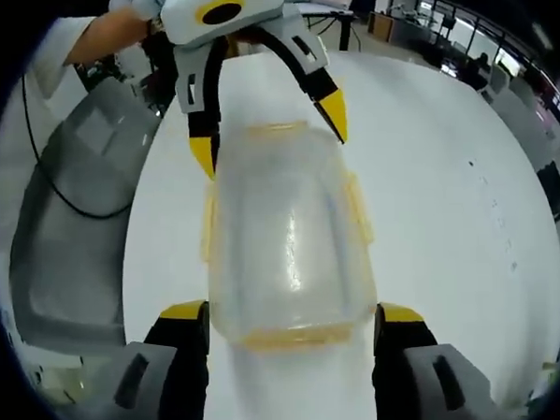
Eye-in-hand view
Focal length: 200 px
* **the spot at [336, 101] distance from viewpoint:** 13.4 cm
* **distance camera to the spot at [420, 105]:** 31.3 cm
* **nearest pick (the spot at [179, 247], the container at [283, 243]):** the container at [283, 243]
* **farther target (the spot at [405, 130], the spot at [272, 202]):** the spot at [405, 130]
